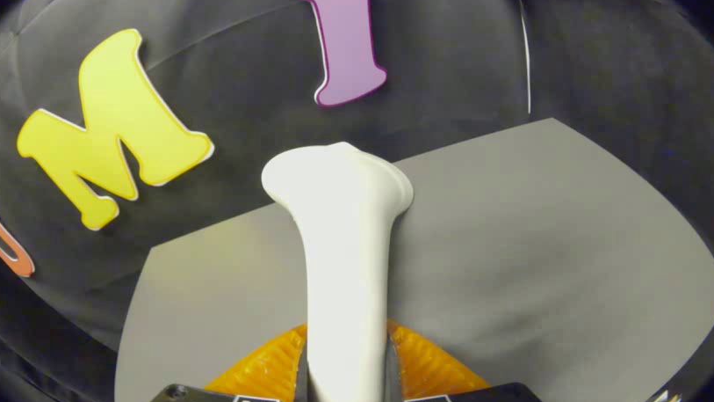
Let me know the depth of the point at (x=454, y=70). About 19.0 in from the camera.
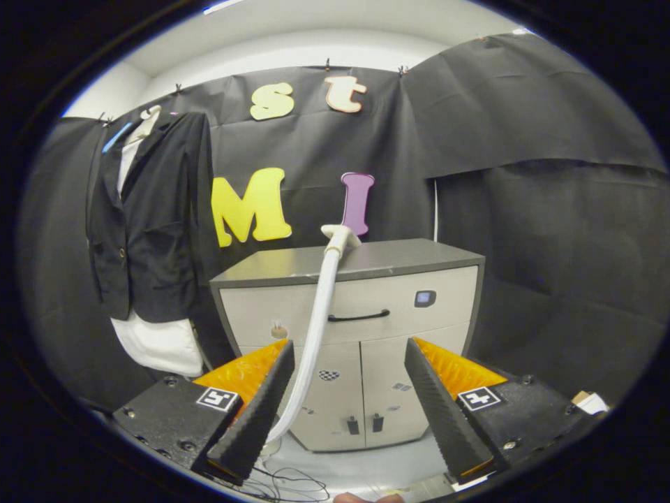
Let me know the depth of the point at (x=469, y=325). About 16.4 in from the camera.
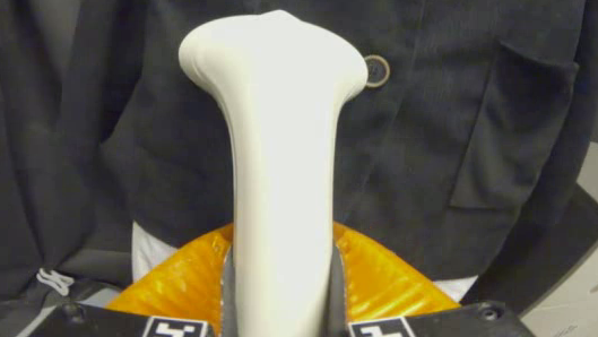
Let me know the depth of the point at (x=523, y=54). About 8.9 in from the camera.
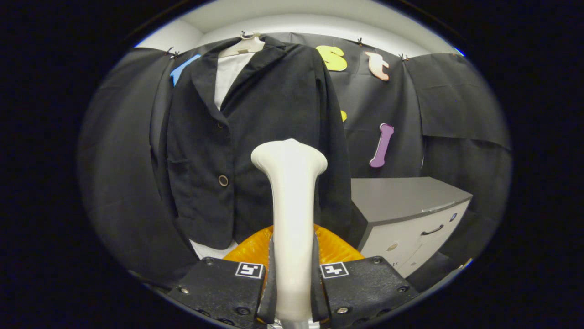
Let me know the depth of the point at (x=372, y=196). About 13.9 in from the camera.
